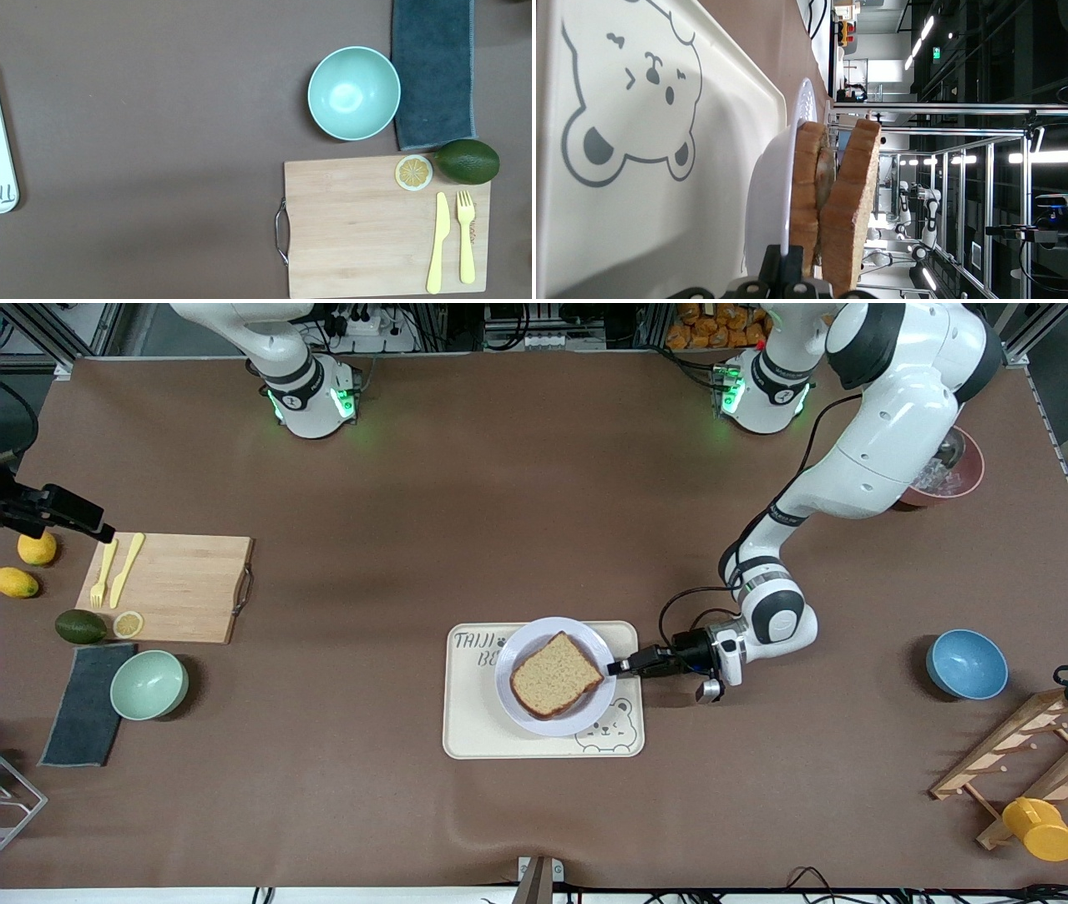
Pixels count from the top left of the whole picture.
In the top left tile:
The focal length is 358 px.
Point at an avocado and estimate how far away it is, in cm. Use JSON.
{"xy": [468, 160], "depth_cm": 50.7}
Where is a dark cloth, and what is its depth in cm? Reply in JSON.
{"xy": [434, 66], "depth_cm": 54.8}
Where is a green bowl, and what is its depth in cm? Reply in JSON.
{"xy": [355, 93], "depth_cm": 55.3}
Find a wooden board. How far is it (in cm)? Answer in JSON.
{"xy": [384, 226], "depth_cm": 58.5}
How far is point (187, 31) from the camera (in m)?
0.557
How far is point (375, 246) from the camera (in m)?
0.591
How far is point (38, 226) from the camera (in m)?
0.617
